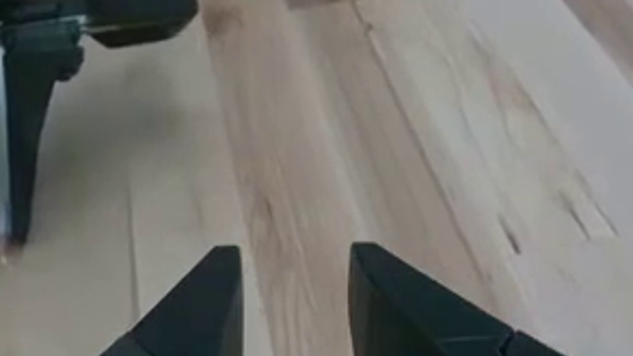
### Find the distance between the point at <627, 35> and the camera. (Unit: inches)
13.5 inches

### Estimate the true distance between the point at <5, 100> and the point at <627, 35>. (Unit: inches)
11.0 inches

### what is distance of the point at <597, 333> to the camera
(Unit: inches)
9.7 inches

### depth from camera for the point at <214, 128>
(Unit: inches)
12.1 inches

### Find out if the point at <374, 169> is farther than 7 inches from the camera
Yes

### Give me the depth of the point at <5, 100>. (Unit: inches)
10.1 inches

